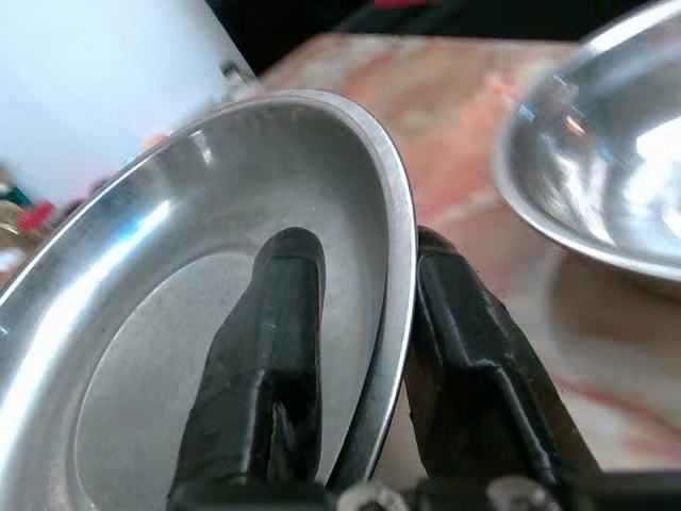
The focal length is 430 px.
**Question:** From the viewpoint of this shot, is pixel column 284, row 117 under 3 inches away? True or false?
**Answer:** false

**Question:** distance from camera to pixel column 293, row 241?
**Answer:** 3.5 inches

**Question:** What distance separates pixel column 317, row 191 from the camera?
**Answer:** 5.9 inches

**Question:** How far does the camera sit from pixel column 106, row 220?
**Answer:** 7.6 inches

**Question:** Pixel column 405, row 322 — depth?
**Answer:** 2.6 inches

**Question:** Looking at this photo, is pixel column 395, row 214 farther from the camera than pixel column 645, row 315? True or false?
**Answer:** false

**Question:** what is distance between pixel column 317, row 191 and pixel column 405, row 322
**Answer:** 3.6 inches

